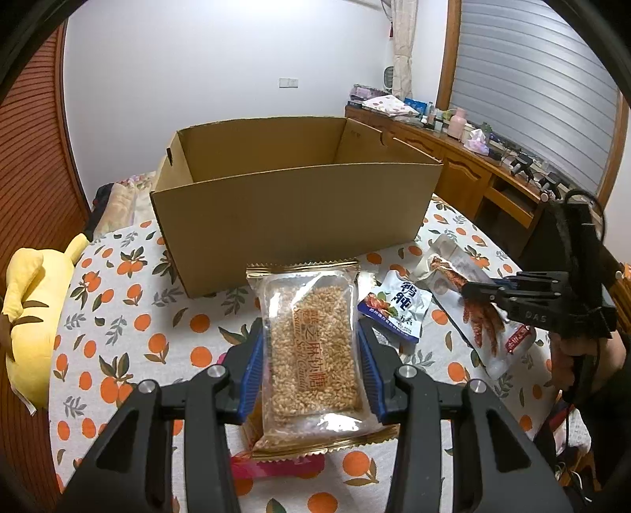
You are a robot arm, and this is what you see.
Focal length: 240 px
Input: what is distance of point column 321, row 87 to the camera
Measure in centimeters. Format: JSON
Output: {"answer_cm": 175.1}
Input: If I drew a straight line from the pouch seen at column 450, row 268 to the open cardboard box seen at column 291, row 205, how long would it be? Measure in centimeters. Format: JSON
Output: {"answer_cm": 18.8}
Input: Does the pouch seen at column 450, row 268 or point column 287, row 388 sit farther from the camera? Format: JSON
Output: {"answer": "pouch seen at column 450, row 268"}
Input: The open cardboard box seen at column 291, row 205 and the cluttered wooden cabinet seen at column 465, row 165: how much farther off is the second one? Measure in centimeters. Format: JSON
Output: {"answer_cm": 93.4}
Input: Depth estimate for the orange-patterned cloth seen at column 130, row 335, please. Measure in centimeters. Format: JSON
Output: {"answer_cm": 18.0}
